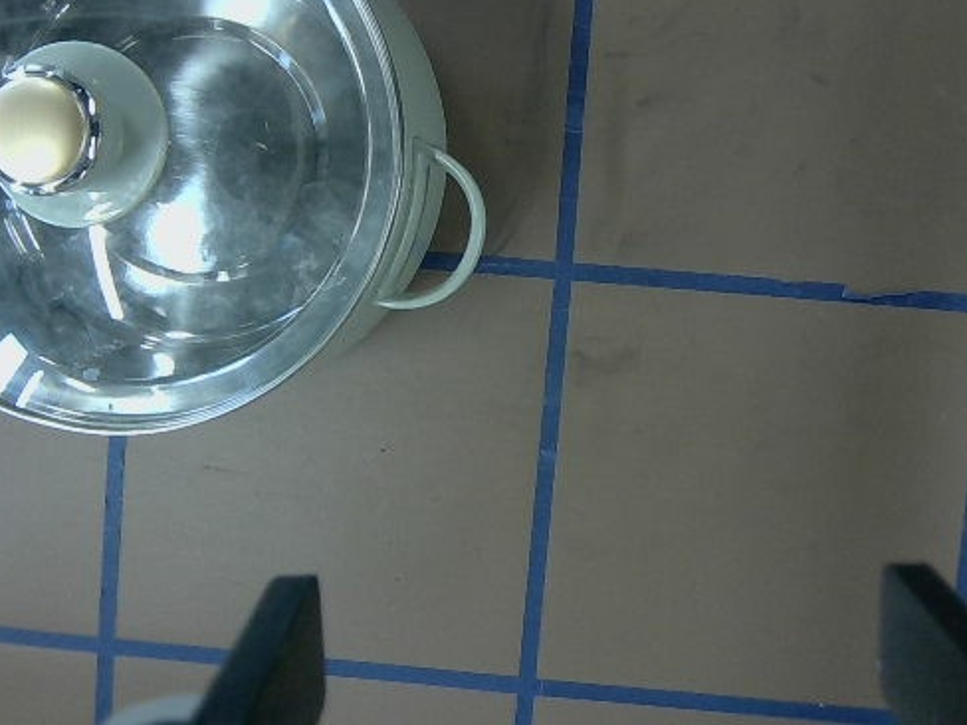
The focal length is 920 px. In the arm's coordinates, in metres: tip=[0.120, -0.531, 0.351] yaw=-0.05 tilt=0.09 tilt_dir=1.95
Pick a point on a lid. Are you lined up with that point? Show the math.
Lid: pixel (145, 121)
Going straight down, the gripper lands at: (575, 349)
Gap right in the picture ≈ -0.159 m
Gap up in the picture ≈ 0.108 m
Picture right, in the arm's axes = (cos(yaw), sin(yaw)) = (cos(-0.05), sin(-0.05)) = (0.999, -0.050)
Picture up, in the arm's axes = (-sin(yaw), cos(yaw)) = (0.050, 0.999)
Move = gap right × picture right + gap up × picture up = -0.159 × (0.999, -0.050) + 0.108 × (0.050, 0.999) = (-0.153, 0.116) m
Goal = tip + move = (0.120, -0.531) + (-0.153, 0.116) = (-0.033, -0.415) m
Length of the move = √((-0.153)² + 0.116²) = 0.192 m
Lined up (within 0.02 m)? 0.192 ≥ 0.02, so no
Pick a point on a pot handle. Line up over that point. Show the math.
Pot handle: pixel (413, 300)
Going straight down, the gripper lands at: (575, 349)
Gap right in the picture ≈ -0.070 m
Gap up in the picture ≈ 0.037 m
Picture right, in the arm's axes = (cos(yaw), sin(yaw)) = (cos(-0.05), sin(-0.05)) = (0.999, -0.050)
Picture up, in the arm's axes = (-sin(yaw), cos(yaw)) = (0.050, 0.999)
Move = gap right × picture right + gap up × picture up = -0.070 × (0.999, -0.050) + 0.037 × (0.050, 0.999) = (-0.068, 0.040) m
Goal = tip + move = (0.120, -0.531) + (-0.068, 0.040) = (0.052, -0.491) m
Length of the move = √((-0.068)² + 0.040²) = 0.079 m
Lined up to begin with (within 0.02 m)? 0.079 ≥ 0.02, so no
